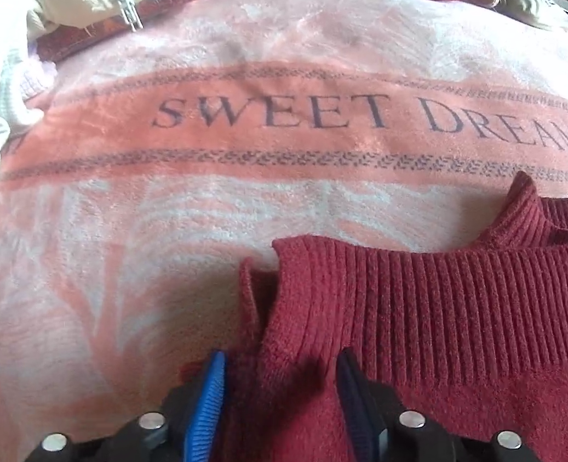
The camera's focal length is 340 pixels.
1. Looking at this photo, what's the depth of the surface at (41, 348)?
0.154 meters
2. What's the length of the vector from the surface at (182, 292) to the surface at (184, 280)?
0.007 meters
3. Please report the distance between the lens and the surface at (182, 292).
0.168 meters
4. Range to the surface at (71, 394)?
0.140 meters
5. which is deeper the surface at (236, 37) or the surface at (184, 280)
The surface at (236, 37)
